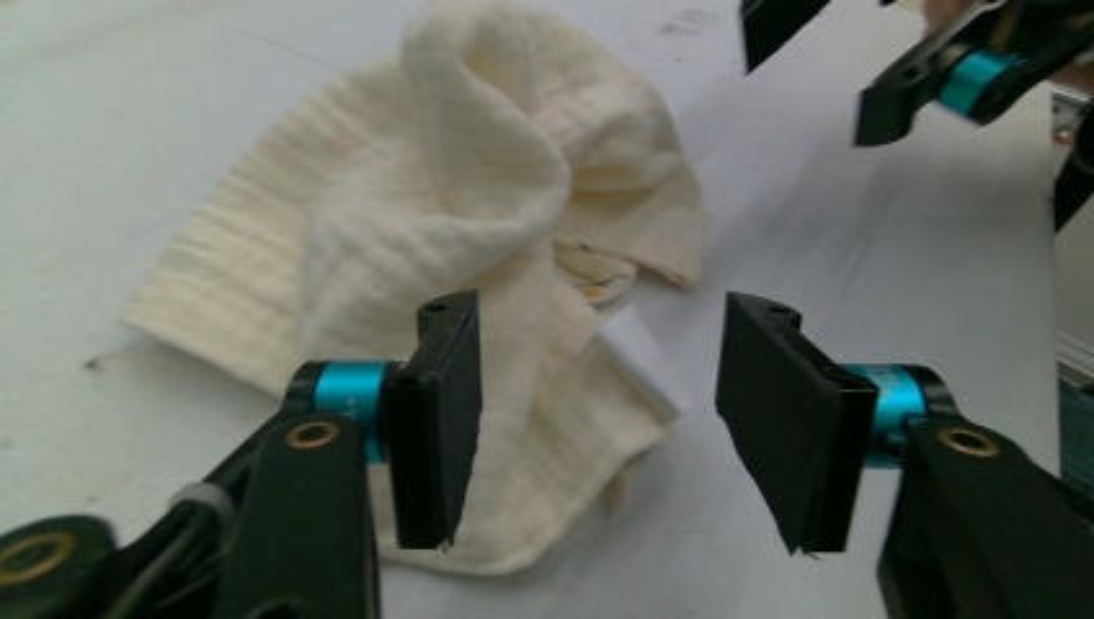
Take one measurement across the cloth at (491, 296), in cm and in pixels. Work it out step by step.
Physical span ≈ 14.7 cm
Edges: (293, 115), (652, 444)
Span in pixels = sqrt((652 - 293)^2 + (444 - 115)^2) = 487 px
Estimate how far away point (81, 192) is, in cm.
21.1
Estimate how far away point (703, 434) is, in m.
0.168
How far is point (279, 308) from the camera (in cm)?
16.0
